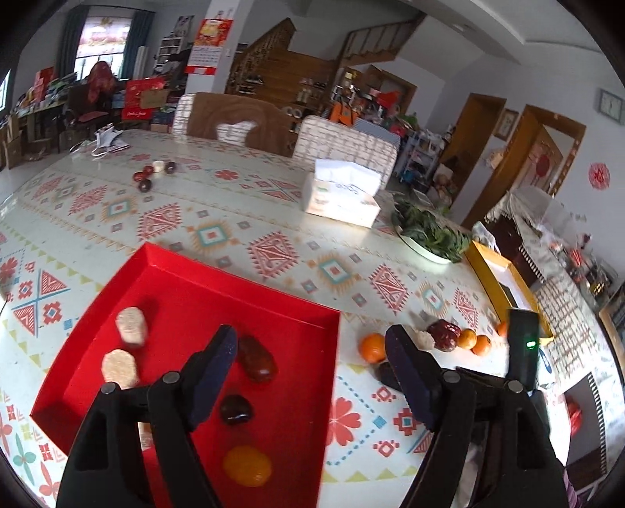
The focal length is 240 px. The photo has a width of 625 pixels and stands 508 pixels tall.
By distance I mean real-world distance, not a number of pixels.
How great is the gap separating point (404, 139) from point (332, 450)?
433.9cm

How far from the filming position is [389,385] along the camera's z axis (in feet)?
0.69

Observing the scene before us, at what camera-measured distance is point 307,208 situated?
429 mm

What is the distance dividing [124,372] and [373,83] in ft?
16.13

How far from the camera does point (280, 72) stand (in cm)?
296.0

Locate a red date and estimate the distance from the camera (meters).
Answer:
[256,358], 0.187 meters

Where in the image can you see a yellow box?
(504, 285)

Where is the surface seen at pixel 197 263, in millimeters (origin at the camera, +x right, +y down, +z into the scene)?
(-118, 0, 230)

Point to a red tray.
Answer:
[219, 269]

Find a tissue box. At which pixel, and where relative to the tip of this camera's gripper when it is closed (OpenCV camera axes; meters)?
(341, 193), offset (0.055, -0.163, 0.293)

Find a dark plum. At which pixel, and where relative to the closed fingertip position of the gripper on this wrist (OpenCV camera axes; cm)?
(235, 408), offset (-5.8, 7.6, 2.2)

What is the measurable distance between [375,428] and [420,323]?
178 mm

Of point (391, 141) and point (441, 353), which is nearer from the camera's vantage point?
point (441, 353)

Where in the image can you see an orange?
(247,466)

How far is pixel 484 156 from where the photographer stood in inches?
90.65

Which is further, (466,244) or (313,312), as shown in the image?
(466,244)

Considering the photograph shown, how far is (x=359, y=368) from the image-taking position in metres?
0.24

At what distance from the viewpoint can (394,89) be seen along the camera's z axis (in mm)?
3575

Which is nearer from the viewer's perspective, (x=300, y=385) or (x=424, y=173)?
(x=300, y=385)

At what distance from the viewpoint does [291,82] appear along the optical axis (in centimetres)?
297.6

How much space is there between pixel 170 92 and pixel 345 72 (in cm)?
201.2

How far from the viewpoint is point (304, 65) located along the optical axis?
3.06m

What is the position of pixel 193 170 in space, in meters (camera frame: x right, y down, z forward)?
(-0.256, -0.199, 0.446)
